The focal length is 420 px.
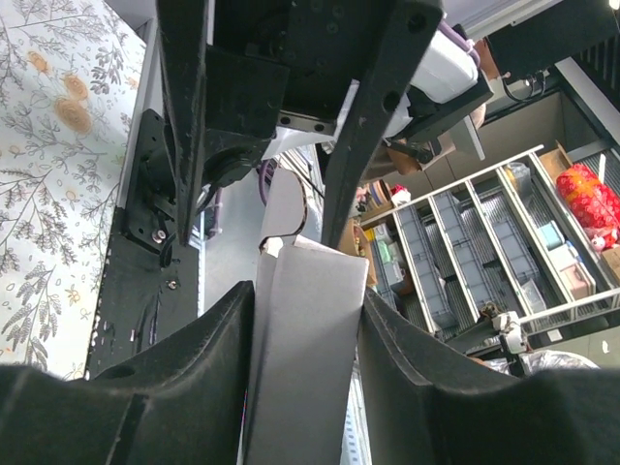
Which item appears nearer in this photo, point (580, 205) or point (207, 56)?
point (207, 56)

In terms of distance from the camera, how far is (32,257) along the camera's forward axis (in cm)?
31.9

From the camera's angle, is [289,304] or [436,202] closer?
[289,304]

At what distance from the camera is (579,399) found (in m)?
0.032

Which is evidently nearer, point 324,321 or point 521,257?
point 324,321

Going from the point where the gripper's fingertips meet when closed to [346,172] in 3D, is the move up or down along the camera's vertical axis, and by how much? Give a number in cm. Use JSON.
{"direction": "up", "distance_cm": 4.7}

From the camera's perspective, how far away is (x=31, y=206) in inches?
13.20

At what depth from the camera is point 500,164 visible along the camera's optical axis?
4066 millimetres

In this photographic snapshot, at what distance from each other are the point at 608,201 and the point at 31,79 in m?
4.327

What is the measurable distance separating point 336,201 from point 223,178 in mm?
259

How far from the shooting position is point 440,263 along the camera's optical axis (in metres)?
4.102

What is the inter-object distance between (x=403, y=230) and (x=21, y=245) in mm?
4186

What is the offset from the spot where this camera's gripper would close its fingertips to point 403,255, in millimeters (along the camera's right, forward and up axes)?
(957, 4097, -212)

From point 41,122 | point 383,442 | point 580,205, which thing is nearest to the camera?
point 383,442

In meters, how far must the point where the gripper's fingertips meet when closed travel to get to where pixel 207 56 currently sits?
0.124

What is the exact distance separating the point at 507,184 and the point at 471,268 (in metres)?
0.893

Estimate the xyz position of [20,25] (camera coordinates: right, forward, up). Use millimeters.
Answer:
(-281, 403, 201)

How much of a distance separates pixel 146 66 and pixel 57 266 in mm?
359

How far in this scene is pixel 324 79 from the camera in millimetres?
221

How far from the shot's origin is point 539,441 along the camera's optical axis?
0.119 feet

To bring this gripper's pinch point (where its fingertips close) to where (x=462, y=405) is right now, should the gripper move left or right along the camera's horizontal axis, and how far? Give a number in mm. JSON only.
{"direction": "right", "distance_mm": 18}

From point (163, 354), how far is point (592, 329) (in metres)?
4.283

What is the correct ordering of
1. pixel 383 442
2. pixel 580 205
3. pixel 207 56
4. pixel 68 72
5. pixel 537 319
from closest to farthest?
pixel 383 442
pixel 207 56
pixel 68 72
pixel 537 319
pixel 580 205

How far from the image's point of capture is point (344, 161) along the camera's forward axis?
0.192 metres

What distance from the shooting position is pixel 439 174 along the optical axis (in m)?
4.333

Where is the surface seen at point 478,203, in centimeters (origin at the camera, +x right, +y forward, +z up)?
(164.3, 405.1, 27.9)

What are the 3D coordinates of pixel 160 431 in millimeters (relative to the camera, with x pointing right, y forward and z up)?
(-20, 56, -27)
